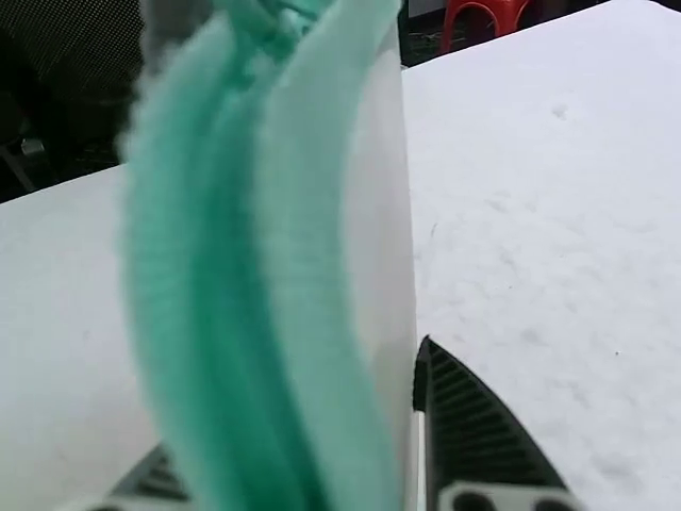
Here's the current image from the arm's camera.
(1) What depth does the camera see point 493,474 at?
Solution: About 84 millimeters.
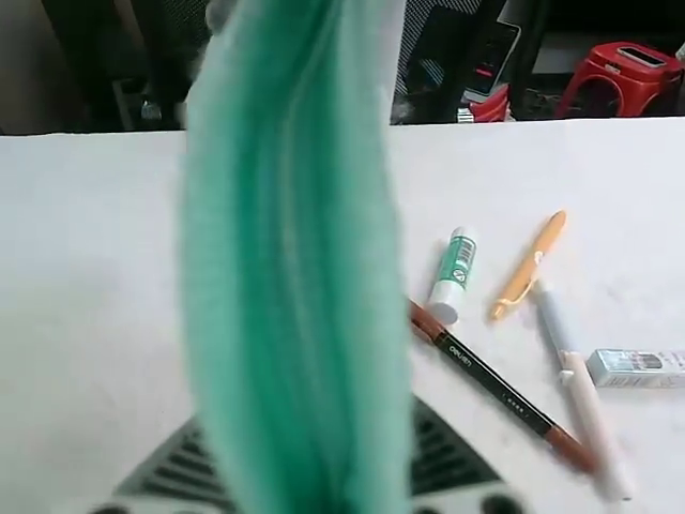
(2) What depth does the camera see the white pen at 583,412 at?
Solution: About 260 millimeters.
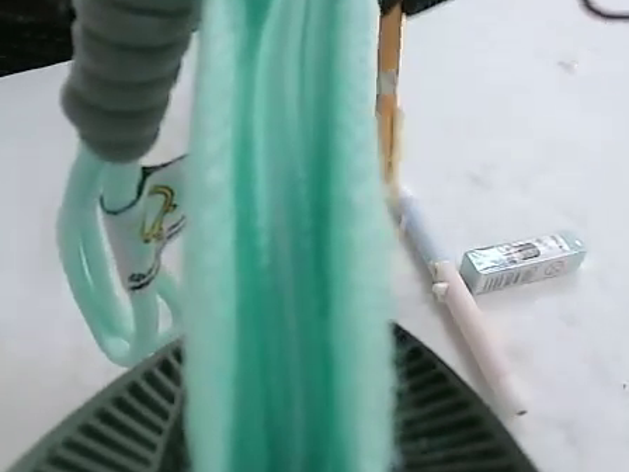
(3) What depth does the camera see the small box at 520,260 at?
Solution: About 316 millimeters.
